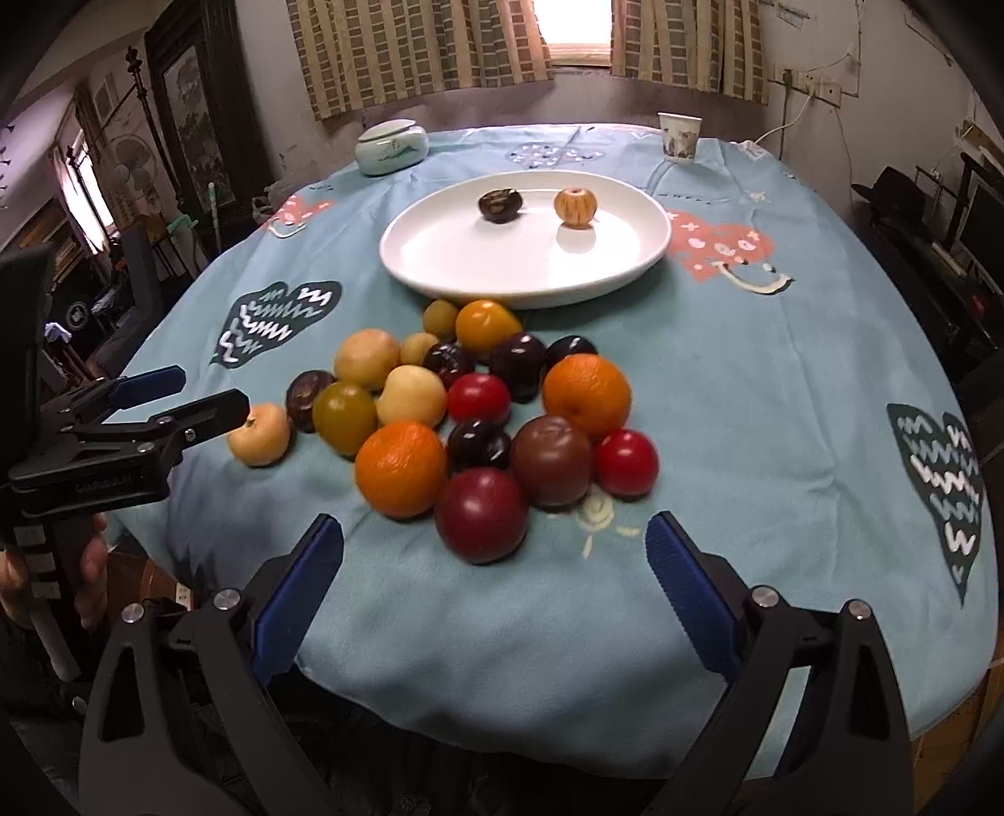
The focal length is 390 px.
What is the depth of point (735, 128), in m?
0.785
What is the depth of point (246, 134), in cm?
106.7
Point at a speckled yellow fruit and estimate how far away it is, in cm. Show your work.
Position in the image: (413, 395)
Opposite edges: (381, 393), (446, 397)
Size in the image = sqrt((446 - 381)^2 + (397 - 393)^2) = 65 px
Physical size: about 3.5 cm
Depth = focal length * physical size / size in the image = 390 * 3.5 / 65 = 21.0 cm
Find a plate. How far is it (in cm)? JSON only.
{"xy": [531, 262], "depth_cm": 30.4}
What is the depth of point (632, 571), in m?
0.151
